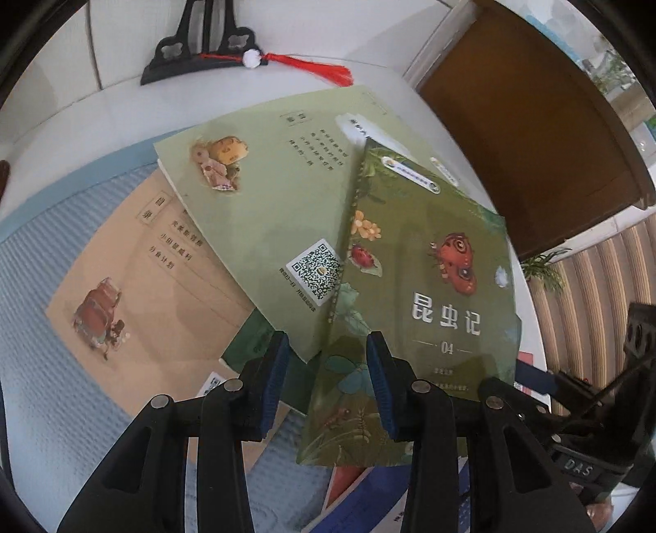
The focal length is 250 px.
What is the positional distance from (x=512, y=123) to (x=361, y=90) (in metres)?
0.245

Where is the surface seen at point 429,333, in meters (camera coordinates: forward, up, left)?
(0.146, -0.038, -0.066)

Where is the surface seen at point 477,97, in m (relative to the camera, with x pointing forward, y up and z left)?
(0.284, 0.292, -0.253)

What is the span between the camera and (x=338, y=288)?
0.139 m

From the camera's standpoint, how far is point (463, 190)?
0.258 m

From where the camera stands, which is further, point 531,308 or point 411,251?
point 531,308

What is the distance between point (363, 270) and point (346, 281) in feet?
0.043

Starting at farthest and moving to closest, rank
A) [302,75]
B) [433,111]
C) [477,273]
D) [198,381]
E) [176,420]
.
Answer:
[433,111]
[302,75]
[477,273]
[198,381]
[176,420]

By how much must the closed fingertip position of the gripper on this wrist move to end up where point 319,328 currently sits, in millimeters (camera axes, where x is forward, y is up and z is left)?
(5, 5, 3)

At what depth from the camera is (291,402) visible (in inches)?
4.81

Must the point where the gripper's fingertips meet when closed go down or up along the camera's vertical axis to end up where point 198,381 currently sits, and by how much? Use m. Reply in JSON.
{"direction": "down", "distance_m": 0.023}

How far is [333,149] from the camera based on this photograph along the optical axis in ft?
0.587

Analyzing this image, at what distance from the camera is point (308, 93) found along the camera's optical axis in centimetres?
19.6

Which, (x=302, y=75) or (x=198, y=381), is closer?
(x=198, y=381)

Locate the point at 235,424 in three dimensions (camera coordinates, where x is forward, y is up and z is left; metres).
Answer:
(0.063, -0.046, 0.027)

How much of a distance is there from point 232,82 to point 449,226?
0.882 ft

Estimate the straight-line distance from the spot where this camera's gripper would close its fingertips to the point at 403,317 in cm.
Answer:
5.0

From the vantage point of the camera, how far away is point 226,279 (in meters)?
0.133

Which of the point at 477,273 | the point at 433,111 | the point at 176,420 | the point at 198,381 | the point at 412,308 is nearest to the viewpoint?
the point at 176,420

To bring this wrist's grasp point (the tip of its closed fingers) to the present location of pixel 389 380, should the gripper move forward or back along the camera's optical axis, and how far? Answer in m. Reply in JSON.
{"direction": "back", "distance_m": 0.049}

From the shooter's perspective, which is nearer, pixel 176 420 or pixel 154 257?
pixel 176 420

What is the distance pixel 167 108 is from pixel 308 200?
7.26 inches

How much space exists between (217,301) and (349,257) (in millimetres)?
79

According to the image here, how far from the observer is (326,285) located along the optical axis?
0.471 ft

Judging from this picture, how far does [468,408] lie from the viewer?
6.6cm

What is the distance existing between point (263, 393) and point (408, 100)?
15.88 inches

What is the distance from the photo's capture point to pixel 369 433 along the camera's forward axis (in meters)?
0.112
